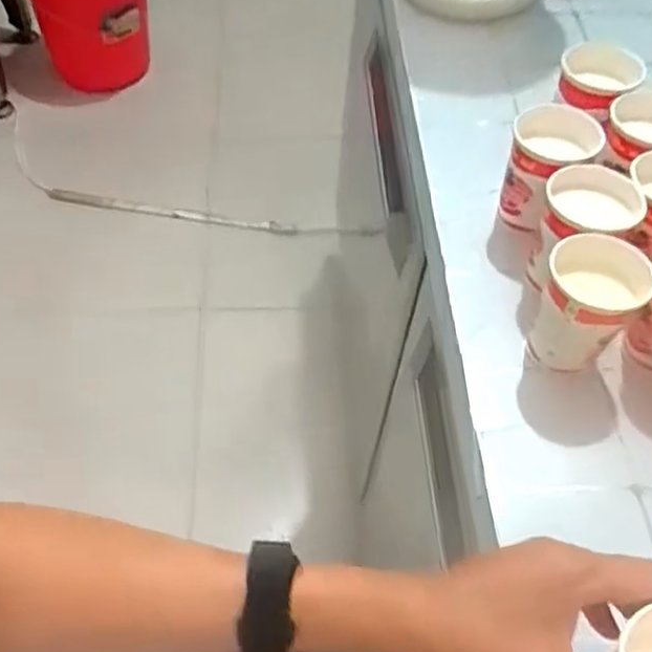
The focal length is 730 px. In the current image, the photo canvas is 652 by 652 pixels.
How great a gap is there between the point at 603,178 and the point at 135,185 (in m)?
1.438

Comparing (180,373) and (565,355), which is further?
(180,373)

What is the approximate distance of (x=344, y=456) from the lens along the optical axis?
1.748 m

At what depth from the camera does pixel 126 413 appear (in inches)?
68.43

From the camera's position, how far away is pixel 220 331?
1662mm

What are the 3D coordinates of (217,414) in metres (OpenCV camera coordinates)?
(-0.272, 0.225, 1.755)

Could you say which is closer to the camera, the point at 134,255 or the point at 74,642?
the point at 74,642

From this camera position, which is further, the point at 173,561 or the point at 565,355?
the point at 565,355

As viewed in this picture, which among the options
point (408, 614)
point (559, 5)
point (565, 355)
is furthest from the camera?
point (559, 5)

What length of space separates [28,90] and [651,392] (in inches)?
74.54

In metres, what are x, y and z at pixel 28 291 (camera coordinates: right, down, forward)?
(-0.755, -0.078, 1.795)

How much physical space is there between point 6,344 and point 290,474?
0.740 metres

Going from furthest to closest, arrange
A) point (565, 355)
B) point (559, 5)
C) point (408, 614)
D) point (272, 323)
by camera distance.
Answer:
point (272, 323), point (559, 5), point (565, 355), point (408, 614)

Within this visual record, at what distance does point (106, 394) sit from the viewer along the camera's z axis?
1.715 metres

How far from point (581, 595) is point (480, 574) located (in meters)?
0.046

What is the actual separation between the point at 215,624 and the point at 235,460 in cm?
146.7

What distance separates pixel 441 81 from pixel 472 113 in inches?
7.22

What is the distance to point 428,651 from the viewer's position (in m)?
0.329

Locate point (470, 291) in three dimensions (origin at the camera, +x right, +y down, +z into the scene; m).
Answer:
(0.116, -0.024, 0.625)

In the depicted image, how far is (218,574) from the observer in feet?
1.142

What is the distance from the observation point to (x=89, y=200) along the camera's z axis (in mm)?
1831

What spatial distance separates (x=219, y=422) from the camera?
1.761m

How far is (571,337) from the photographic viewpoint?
52.1 cm
